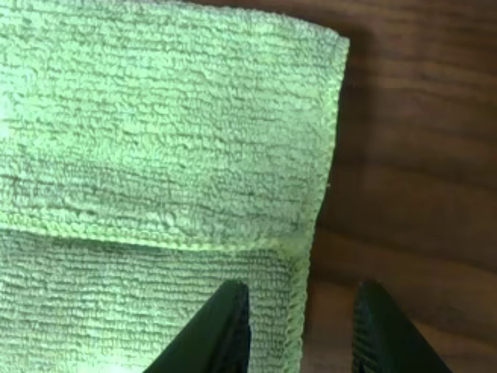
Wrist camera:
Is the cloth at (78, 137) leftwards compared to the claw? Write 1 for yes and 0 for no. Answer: 1
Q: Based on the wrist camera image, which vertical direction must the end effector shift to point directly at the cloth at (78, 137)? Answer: Head up to aim at the cloth at (78, 137).
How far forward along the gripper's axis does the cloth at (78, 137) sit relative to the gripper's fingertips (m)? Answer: Approx. 0.043 m.
